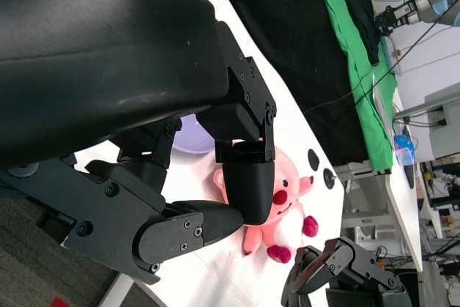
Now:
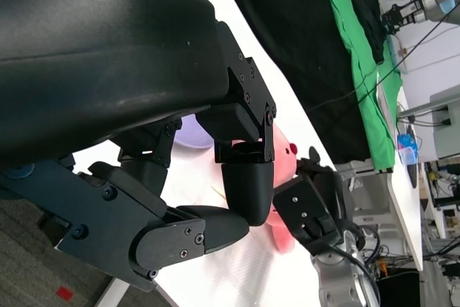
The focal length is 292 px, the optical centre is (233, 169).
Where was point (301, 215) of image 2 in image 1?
moved
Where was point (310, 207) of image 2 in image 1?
moved
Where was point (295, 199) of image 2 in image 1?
moved
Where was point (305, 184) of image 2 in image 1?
moved
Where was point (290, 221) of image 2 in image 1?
moved
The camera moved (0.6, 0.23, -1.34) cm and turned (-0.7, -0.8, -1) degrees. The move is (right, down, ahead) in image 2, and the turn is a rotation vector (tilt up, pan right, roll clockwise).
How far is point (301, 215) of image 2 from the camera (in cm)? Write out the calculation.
Match in image 1: it moved, so can't triangulate
Depth by eye ≈ 31.6 cm
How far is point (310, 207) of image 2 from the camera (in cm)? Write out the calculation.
Match in image 1: it moved, so can't triangulate
Depth by eye ≈ 31.1 cm
